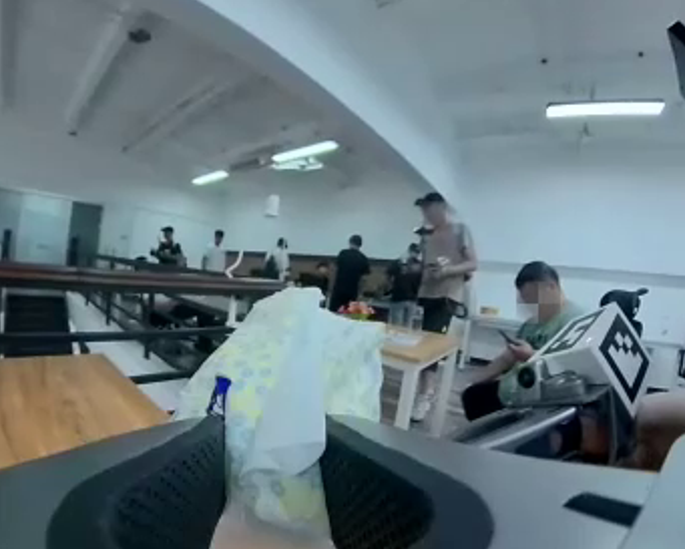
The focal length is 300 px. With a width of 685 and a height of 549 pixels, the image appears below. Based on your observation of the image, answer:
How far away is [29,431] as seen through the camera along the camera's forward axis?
29.4 centimetres

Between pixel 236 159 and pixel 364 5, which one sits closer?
pixel 364 5

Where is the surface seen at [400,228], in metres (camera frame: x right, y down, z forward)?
(0.971, -0.754, 5.133)

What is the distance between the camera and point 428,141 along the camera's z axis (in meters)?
3.404

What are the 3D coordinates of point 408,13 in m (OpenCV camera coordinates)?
(0.765, -2.414, 2.409)

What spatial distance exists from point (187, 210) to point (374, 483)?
6849mm

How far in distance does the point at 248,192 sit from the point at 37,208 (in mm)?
4828

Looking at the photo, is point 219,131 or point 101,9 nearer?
point 101,9

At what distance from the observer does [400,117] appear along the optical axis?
273.6cm

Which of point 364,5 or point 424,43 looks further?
point 424,43

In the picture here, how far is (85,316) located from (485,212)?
6.003m

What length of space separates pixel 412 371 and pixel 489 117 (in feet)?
13.417

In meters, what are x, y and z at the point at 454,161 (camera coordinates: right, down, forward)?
(1.685, -1.605, 4.381)

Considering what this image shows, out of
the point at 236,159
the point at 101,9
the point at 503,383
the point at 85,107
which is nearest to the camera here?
the point at 503,383

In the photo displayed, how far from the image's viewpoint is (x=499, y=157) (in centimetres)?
440.6

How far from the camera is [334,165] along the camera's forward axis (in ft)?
16.501

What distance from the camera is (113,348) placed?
239.5 centimetres

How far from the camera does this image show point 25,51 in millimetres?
2009

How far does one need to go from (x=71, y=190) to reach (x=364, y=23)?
243.75 inches

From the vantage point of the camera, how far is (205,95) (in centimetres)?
369.9

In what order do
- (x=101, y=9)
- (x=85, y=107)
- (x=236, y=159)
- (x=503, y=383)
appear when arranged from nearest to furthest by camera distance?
(x=503, y=383), (x=101, y=9), (x=85, y=107), (x=236, y=159)

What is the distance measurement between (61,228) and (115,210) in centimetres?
140.0

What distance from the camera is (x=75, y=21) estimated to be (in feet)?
6.304
